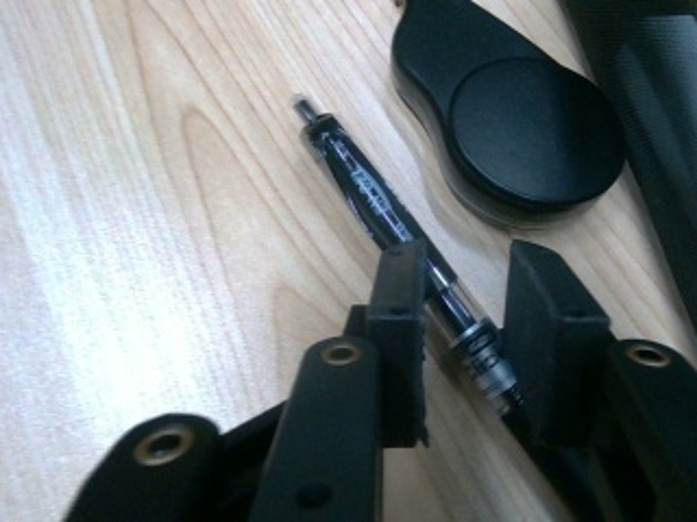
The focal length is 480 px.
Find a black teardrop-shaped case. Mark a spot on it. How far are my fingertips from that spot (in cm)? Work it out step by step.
Where the fingertips would meet: at (456, 288), depth: about 11.2 cm
Black teardrop-shaped case: at (517, 118), depth: about 12.5 cm
Ahead = object depth - fingertip depth = 12.5 - 11.2 = 1.3 cm
Right of the fingertips: about 1.7 cm
Down from the fingertips: about -4.4 cm
Distance = sqrt(ahead^2 + right^2 + down^2) = sqrt(1.3^2 + 1.7^2 + (-4.4)^2) = 4.9 cm
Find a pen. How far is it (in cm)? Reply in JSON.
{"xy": [390, 222], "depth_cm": 10.1}
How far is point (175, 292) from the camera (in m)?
0.111
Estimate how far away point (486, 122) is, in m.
0.124
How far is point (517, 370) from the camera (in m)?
0.088
